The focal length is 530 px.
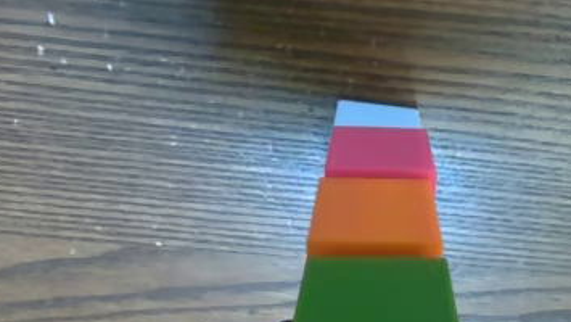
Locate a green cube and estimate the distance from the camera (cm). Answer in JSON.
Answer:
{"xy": [375, 319], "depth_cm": 7.8}

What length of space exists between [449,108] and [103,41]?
0.359 ft

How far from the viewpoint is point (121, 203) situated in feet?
0.651

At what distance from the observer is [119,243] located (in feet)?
0.677

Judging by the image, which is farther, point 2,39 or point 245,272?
point 245,272

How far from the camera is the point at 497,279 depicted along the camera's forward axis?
18.8cm

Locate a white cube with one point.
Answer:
(378, 115)

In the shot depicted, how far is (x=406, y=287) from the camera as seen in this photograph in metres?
0.083

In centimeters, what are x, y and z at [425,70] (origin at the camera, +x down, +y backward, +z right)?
(-2.8, -16.1, 4.4)

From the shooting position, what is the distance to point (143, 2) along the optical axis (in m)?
0.167

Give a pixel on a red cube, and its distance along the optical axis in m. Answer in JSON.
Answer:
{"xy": [383, 153], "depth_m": 0.124}

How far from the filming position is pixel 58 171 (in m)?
0.197

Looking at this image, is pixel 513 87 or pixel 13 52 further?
pixel 13 52

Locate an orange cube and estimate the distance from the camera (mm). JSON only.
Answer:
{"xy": [375, 218], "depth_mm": 103}

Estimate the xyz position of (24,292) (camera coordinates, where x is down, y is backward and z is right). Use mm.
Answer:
(52, -223, -100)

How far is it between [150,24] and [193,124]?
33mm

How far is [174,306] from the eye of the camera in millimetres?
216

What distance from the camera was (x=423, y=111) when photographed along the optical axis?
166mm

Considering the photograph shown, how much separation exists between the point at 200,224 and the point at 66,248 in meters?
0.053

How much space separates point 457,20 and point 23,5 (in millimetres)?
130
